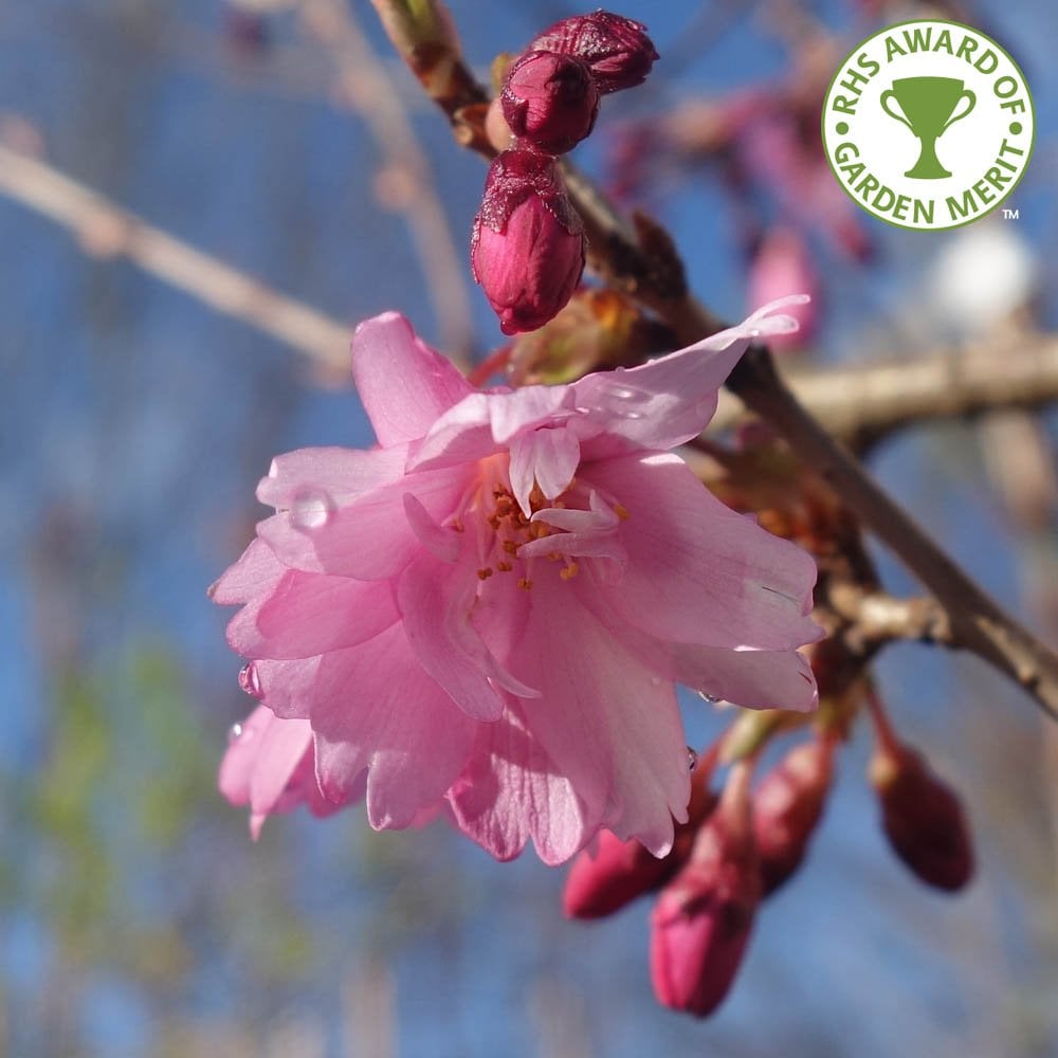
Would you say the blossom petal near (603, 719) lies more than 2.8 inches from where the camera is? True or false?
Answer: True
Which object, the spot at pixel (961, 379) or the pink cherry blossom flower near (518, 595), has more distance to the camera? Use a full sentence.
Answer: Between the spot at pixel (961, 379) and the pink cherry blossom flower near (518, 595), the greater distance from the camera belongs to the spot at pixel (961, 379).
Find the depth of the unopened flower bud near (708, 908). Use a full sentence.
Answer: The z-distance from the camera to the unopened flower bud near (708, 908) is 4.2 inches.
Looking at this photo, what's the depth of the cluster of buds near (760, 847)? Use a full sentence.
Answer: The camera is separated from the cluster of buds near (760, 847) by 4.7 inches.
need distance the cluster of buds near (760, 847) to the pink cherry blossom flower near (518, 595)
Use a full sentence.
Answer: The actual distance between the cluster of buds near (760, 847) and the pink cherry blossom flower near (518, 595) is close to 1.3 inches.
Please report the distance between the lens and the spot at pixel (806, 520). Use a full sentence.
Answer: In camera coordinates, the spot at pixel (806, 520) has a depth of 4.2 inches.
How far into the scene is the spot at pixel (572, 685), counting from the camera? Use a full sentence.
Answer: In this image, the depth of the spot at pixel (572, 685) is roughly 3.8 inches.
